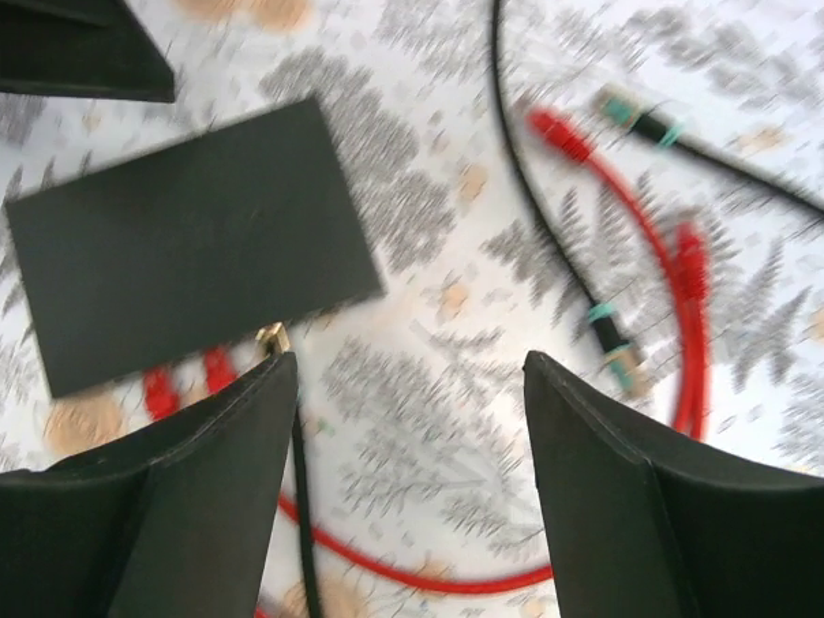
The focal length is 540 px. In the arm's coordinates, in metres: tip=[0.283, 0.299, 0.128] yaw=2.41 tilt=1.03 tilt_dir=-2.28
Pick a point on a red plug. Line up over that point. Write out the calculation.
Red plug: pixel (558, 133)
Spot straight below the gripper: (422, 372)
Error right in the image ≈ 0.065 m
Error up in the image ≈ 0.111 m
Image right, in the arm's axes = (cos(yaw), sin(yaw)) = (cos(2.41), sin(2.41)) = (-0.744, 0.668)
Image up, in the arm's axes = (-sin(yaw), cos(yaw)) = (-0.668, -0.744)
Move = error right × image right + error up × image up = 0.065 × (-0.744, 0.668) + 0.111 × (-0.668, -0.744) = (-0.123, -0.039) m
Target = tip + move = (0.283, 0.299) + (-0.123, -0.039) = (0.160, 0.260) m
Distance to move = √((-0.123)² + (-0.039)²) = 0.129 m
Lined up already (within 0.02 m)? 0.129 ≥ 0.02, so no
